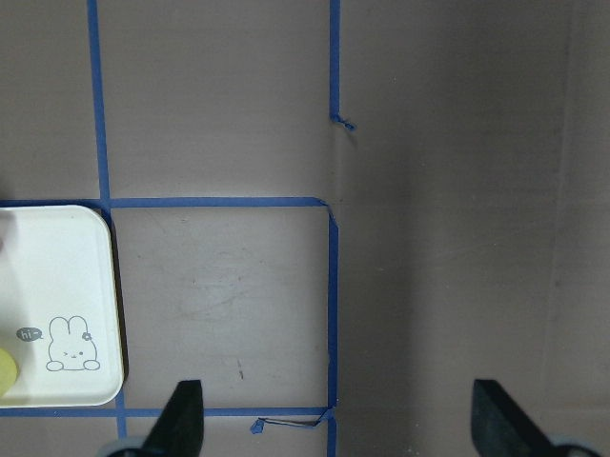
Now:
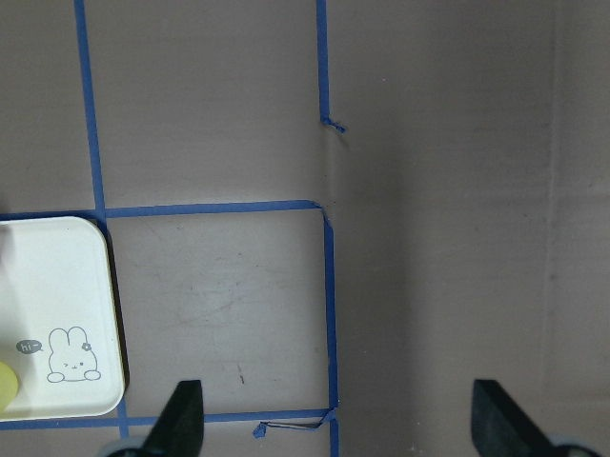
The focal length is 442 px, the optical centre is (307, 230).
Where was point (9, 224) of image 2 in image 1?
[12, 210]
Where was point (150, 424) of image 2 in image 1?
[148, 417]
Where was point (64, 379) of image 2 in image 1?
[63, 368]
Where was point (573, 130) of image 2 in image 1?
[584, 137]
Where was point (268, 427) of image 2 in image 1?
[265, 424]
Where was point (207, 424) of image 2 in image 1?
[206, 420]
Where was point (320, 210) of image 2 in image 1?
[326, 208]
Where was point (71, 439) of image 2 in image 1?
[69, 428]
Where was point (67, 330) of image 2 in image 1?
[67, 319]
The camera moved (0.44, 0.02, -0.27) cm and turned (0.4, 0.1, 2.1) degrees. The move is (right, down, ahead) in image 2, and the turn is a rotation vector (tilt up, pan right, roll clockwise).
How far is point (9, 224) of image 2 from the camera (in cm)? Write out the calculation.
In image 1: (12, 210)
Lens distortion: small
With the camera's turn undone = (12, 210) rotated by (-0.4, -0.1, -2.1) degrees = (10, 224)
Disparity in x = 10 - 9 = 1 px, too small to triangulate
Estimated depth: about 46.4 cm
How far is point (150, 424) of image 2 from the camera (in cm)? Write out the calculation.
In image 1: (148, 417)
Lens distortion: small
With the camera's turn undone = (148, 417) rotated by (-0.4, -0.1, -2.1) degrees = (154, 427)
Disparity in x = 154 - 150 = 4 px, too small to triangulate
Estimated depth: about 50.1 cm
